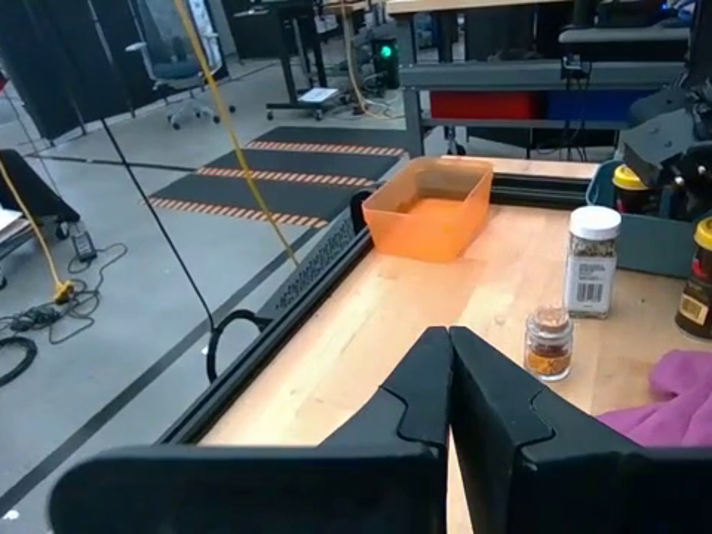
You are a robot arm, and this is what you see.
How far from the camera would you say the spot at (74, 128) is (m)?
4.892 meters

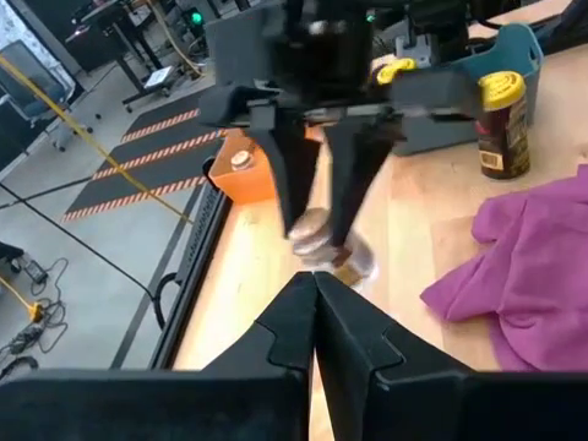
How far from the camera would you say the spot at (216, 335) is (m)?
0.466 meters

